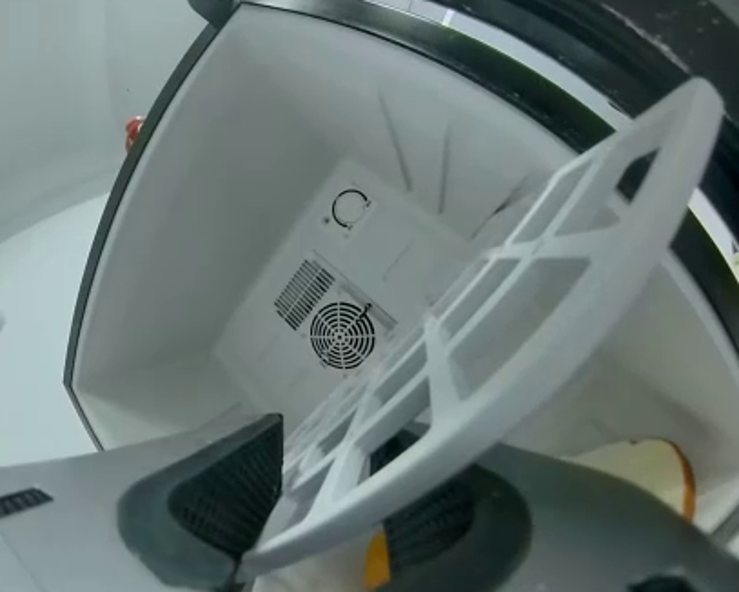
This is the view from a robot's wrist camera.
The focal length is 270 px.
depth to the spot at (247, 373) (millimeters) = 361
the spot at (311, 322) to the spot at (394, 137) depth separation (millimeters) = 169
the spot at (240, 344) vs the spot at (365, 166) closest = spot at (365, 166)
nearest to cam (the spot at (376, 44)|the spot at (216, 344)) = spot at (376, 44)
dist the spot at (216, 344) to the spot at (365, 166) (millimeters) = 321
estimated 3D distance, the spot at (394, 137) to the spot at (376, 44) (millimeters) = 71
